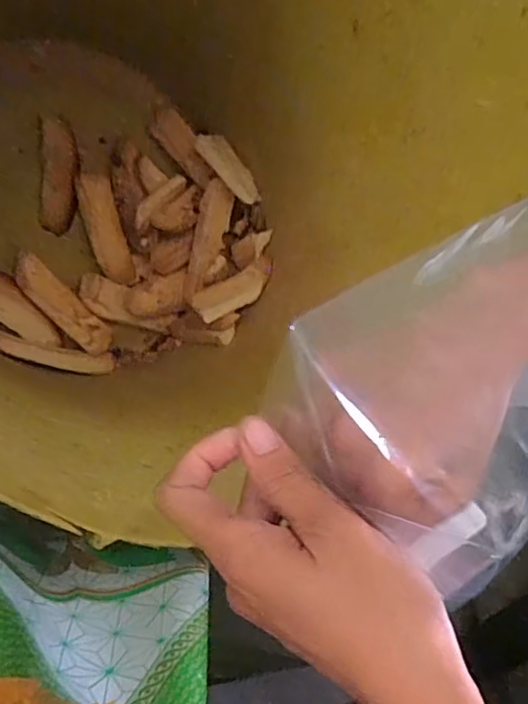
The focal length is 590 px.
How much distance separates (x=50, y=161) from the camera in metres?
0.750

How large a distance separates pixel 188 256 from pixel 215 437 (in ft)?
1.855

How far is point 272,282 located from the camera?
0.720 metres

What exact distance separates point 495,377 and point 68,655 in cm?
22.0

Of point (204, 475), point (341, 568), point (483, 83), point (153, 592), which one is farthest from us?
point (483, 83)

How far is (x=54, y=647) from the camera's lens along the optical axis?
0.246 m

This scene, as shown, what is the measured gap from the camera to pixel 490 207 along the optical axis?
484mm

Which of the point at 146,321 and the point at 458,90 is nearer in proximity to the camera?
the point at 458,90

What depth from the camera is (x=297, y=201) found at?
0.673 metres

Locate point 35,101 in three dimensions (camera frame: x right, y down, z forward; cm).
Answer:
(-24.6, -25.9, 72.9)

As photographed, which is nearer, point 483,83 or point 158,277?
point 483,83

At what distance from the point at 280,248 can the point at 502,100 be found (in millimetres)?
308

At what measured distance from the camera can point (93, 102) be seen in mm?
752

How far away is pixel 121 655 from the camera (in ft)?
0.836

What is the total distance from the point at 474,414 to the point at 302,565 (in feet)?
0.312

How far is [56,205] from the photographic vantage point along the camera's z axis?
29.98 inches

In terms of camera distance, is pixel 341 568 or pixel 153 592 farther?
pixel 153 592

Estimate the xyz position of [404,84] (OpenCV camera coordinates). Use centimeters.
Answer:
(11.4, -20.5, 51.7)

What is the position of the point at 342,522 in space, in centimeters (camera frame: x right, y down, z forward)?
(2.8, 6.1, 19.8)

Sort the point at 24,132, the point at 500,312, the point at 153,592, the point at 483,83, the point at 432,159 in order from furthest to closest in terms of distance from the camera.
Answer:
the point at 24,132, the point at 432,159, the point at 483,83, the point at 153,592, the point at 500,312

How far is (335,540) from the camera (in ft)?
0.635

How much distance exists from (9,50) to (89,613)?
2.029 feet

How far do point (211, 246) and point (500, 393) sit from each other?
588 mm
